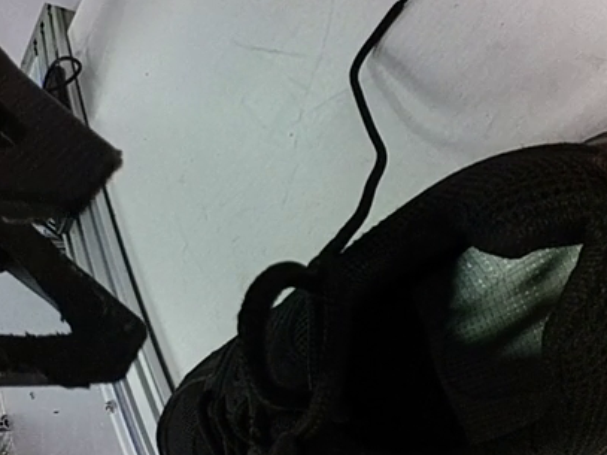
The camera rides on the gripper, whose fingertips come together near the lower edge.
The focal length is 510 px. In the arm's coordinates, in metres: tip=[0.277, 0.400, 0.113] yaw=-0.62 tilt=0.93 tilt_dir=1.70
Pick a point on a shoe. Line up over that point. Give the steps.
Shoe: pixel (530, 321)
Spot straight below the gripper: (464, 385)
Offset right in the image ≈ 0.021 m
Offset up in the image ≈ 0.020 m
Image right, in the arm's axes = (cos(yaw), sin(yaw)) = (cos(-0.62), sin(-0.62)) = (0.814, -0.581)
Image up, in the arm's axes = (-sin(yaw), cos(yaw)) = (0.581, 0.814)
Move = offset right × image right + offset up × image up = 0.021 × (0.814, -0.581) + 0.020 × (0.581, 0.814) = (0.029, 0.004) m
New position = tip + move = (0.277, 0.400) + (0.029, 0.004) = (0.306, 0.404) m
Distance to move = √(0.029² + 0.004²) = 0.029 m
Lined up before moving (within 0.02 m)? 0.029 ≥ 0.02, so no
